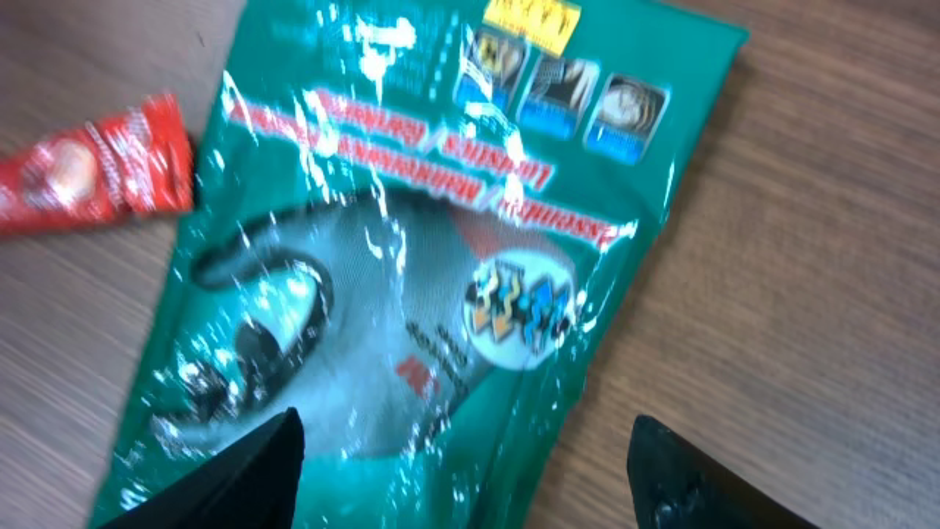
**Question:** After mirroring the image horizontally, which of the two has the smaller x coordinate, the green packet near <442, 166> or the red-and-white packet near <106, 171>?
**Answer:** The green packet

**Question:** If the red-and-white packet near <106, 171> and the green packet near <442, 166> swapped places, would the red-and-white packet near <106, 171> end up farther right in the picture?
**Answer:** Yes

